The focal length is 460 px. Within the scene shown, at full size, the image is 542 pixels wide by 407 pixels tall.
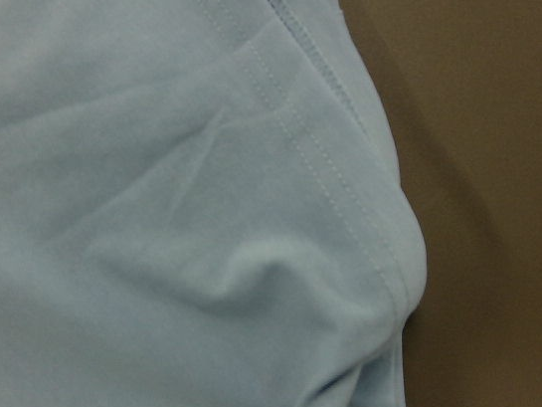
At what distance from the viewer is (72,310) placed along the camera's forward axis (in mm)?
158

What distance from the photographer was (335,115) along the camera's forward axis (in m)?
0.159

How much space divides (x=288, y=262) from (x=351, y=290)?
22mm

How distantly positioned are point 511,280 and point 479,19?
0.091m

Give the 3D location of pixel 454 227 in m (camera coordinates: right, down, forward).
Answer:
(0.062, 0.008, 0.155)

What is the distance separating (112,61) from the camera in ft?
0.542

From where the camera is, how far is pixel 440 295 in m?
0.154

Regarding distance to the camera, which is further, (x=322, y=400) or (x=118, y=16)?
(x=118, y=16)

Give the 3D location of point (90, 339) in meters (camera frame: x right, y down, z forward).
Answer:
(-0.062, 0.047, 0.157)

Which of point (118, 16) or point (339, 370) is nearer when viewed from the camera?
point (339, 370)

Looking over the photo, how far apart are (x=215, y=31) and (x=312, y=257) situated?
88mm

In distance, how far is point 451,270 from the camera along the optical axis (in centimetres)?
15.4

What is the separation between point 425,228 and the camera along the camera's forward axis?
0.156 meters

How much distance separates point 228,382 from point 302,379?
25 millimetres

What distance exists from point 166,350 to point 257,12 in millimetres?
123

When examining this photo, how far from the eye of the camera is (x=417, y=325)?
15.3cm

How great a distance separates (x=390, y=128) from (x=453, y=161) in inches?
0.95

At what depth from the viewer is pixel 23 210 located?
16.5 centimetres

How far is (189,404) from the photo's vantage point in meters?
0.155

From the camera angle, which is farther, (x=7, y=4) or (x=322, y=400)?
(x=7, y=4)

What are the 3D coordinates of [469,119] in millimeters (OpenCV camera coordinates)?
(68, -29, 158)
